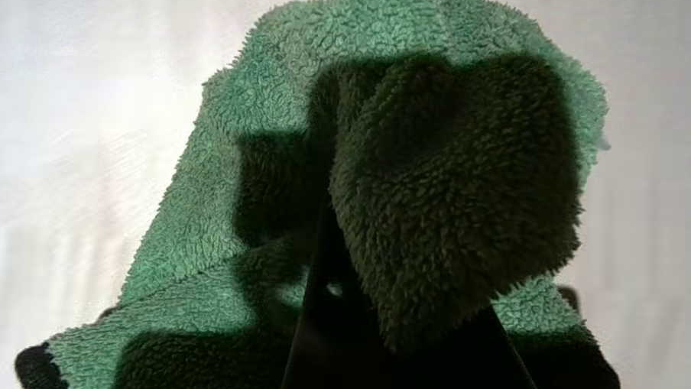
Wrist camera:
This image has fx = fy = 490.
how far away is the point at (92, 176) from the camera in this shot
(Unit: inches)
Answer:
Roughly 6.9 in.
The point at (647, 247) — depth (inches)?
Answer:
Somewhere near 7.3 in.
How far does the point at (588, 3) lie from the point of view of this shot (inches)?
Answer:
The point at (588, 3) sits about 7.3 in away.
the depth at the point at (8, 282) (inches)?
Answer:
The depth is 6.7 in.
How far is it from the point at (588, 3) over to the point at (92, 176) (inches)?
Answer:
I get 7.6 in.
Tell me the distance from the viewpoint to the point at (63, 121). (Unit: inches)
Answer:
It's 6.9 in away.
